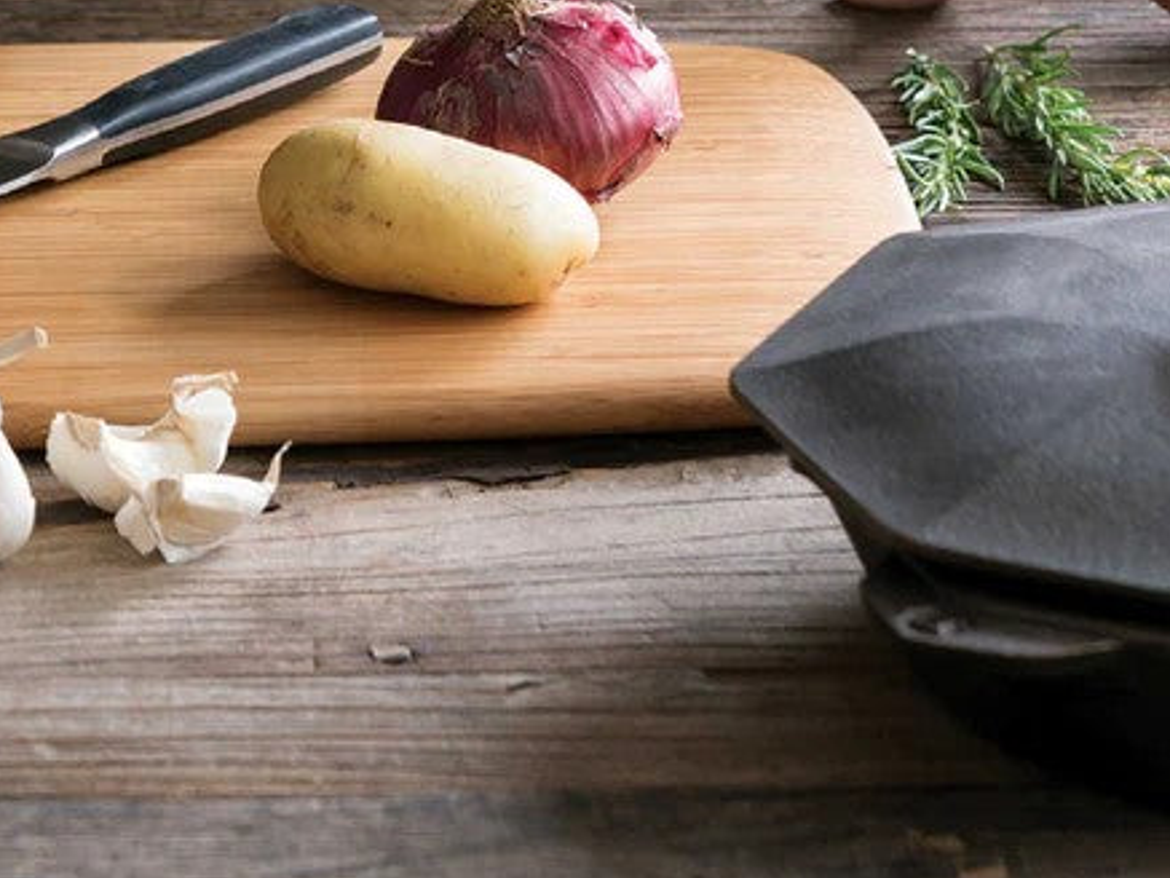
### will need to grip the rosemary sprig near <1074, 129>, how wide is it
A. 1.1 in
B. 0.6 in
A.

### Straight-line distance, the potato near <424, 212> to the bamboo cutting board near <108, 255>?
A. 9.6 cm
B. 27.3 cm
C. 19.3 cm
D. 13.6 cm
A.

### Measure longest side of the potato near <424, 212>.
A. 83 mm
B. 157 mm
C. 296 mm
A.

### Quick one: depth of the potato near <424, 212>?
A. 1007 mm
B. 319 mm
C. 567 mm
A.

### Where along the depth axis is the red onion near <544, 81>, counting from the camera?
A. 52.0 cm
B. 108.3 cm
B.

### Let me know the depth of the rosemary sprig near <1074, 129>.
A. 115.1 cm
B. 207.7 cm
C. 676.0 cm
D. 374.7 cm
A.

